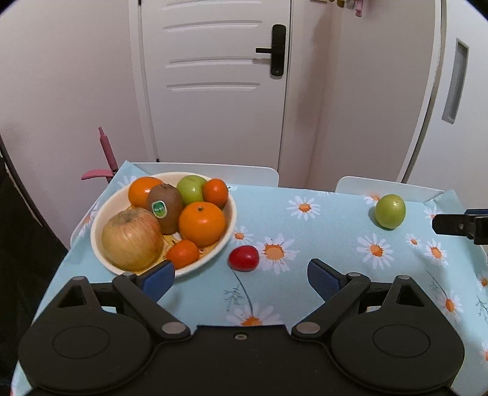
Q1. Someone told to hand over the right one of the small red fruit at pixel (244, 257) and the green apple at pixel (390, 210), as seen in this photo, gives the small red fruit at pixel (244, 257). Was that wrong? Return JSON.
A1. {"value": "yes"}

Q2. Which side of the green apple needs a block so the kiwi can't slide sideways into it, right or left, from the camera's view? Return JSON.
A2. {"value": "left"}

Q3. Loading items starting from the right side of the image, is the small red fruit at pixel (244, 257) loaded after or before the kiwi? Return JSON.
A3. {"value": "before"}

